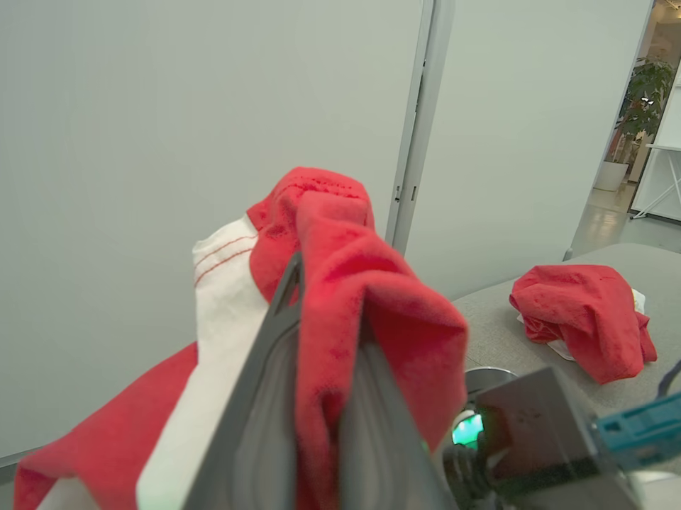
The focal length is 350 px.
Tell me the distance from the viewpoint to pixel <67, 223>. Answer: around 42.8 cm
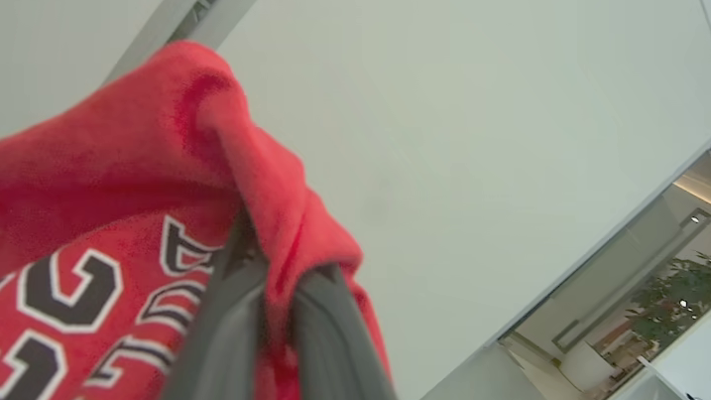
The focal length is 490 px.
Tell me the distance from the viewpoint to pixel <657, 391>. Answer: around 355.3 cm
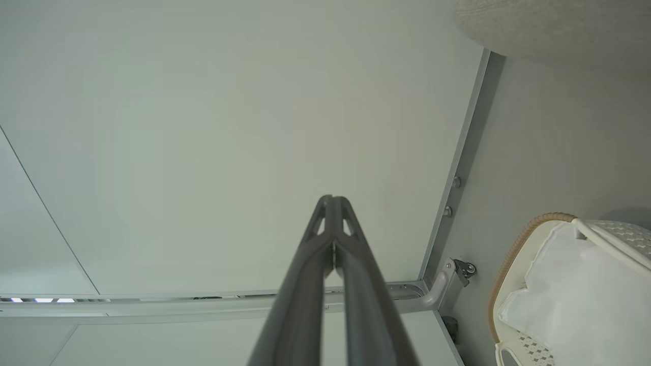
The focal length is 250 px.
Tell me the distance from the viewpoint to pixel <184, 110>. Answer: around 56.9 cm
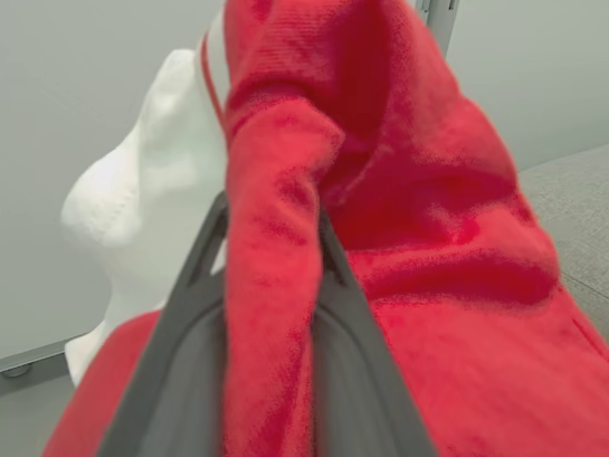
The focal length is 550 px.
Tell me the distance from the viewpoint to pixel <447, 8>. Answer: around 74.2 cm
